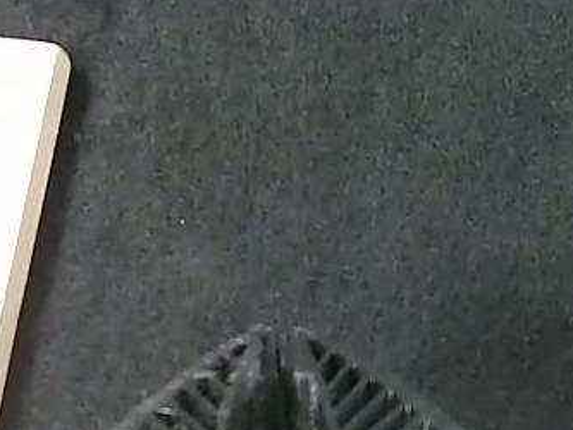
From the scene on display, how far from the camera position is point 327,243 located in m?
0.178

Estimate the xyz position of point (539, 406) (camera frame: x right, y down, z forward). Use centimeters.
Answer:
(5.5, 4.2, 16.5)

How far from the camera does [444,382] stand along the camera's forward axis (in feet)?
0.553

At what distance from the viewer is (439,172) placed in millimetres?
180

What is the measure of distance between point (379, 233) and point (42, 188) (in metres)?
0.079

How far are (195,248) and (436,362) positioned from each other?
0.198 ft

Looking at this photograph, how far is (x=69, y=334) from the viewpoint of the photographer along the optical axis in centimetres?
17.9

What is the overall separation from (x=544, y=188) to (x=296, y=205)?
0.057m

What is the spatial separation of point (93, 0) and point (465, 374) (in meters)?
0.127

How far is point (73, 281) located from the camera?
182mm

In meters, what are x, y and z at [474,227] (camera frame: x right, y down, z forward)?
(0.043, 0.003, 0.176)

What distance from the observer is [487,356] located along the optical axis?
16.9 centimetres

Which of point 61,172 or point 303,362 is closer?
point 303,362

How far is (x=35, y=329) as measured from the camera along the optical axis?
0.591ft

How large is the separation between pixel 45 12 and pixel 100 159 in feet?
0.135

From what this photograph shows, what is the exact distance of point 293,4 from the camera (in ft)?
0.638

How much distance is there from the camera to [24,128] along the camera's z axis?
189 mm

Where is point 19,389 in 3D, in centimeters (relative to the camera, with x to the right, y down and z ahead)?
(-5.9, 3.9, 17.7)

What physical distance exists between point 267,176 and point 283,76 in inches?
1.00

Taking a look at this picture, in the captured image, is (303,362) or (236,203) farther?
(236,203)

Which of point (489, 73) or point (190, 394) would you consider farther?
point (489, 73)
